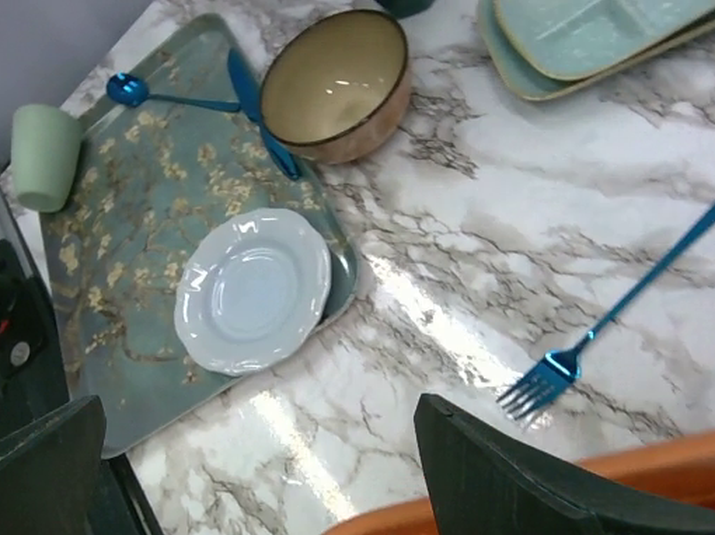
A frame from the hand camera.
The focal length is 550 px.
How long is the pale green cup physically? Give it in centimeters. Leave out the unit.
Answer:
12.1
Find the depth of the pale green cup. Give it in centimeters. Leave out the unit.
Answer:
63.0
